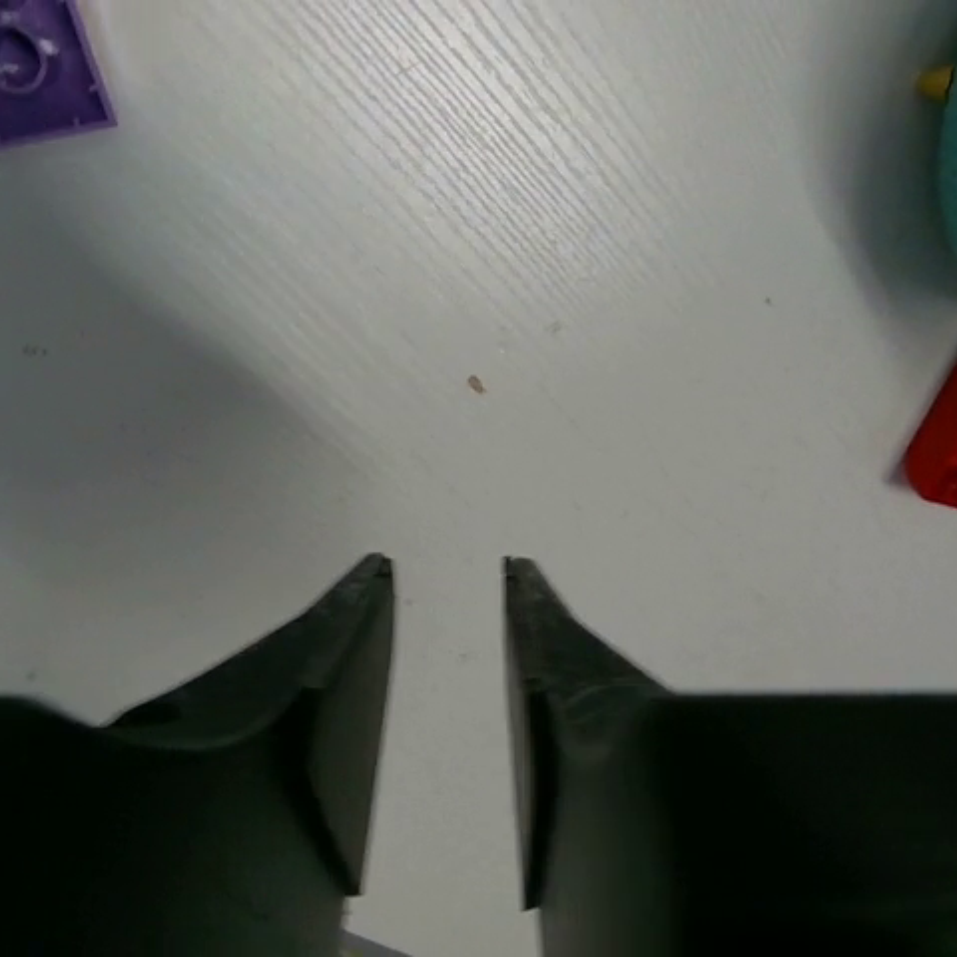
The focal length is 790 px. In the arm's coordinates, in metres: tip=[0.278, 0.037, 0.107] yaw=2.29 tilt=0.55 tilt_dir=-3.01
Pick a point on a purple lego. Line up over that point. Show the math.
Purple lego: pixel (14, 70)
Spot straight below the gripper: (355, 410)
Gap right in the picture ≈ -0.068 m
Gap up in the picture ≈ 0.089 m
Picture right, in the arm's axes = (cos(yaw), sin(yaw)) = (cos(2.29), sin(2.29)) = (-0.659, 0.752)
Picture up, in the arm's axes = (-sin(yaw), cos(yaw)) = (-0.752, -0.659)
Move = gap right · picture right + gap up · picture up = -0.068 · (-0.659, 0.752) + 0.089 · (-0.752, -0.659) = (-0.022, -0.110) m
New position = tip + move = (0.278, 0.037) + (-0.022, -0.110) = (0.256, -0.073) m
Distance to move = √((-0.022)² + (-0.110)²) = 0.112 m
Lined up to begin with (within 0.02 m)? 0.112 ≥ 0.02, so no
